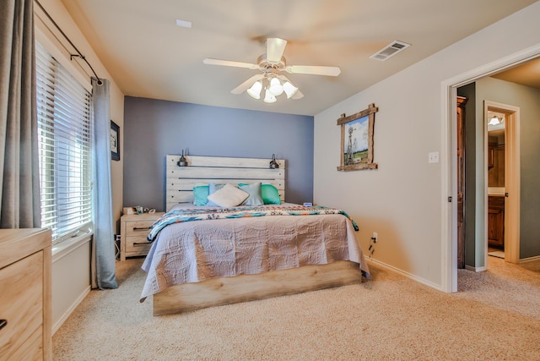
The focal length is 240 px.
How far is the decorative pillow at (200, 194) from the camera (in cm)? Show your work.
Opposite edges: (201, 185), (201, 206)
Real size ≈ 30.9 cm
Apparent size = 206 − 185 = 21 px
Depth = focal length × real size / apparent size = 240 × 30.9 / 21 = 353.1 cm
